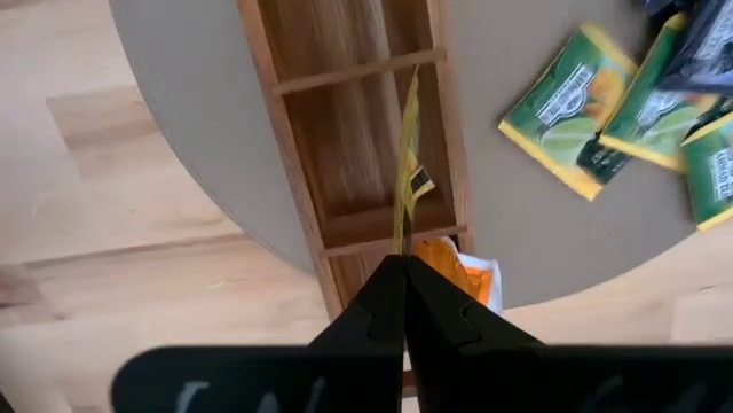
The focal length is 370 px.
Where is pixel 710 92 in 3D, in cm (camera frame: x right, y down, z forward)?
(17.5, -6.0, 18.8)

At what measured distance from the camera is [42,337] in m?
0.258

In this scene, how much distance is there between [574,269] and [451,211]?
0.119m

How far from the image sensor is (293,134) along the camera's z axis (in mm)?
158

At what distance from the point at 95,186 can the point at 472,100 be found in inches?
8.69

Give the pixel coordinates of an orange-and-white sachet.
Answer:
[456, 266]

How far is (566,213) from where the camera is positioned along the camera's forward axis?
22.3 cm

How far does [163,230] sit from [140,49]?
0.335 feet

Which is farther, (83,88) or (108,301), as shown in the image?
(108,301)

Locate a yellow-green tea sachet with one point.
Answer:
[406, 172]

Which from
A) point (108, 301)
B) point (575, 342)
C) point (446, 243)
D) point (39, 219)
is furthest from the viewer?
point (575, 342)

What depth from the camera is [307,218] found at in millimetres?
170

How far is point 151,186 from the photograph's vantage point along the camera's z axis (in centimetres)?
21.5

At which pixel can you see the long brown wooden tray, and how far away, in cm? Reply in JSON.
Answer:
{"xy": [332, 126], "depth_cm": 19.4}

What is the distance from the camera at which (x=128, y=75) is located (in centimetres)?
19.2

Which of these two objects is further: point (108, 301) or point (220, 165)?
point (108, 301)

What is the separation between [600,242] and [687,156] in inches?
2.56

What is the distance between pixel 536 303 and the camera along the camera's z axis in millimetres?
249

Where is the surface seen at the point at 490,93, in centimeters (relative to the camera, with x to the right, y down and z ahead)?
(6.4, -6.2, 19.6)

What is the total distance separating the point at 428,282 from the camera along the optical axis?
0.085 metres
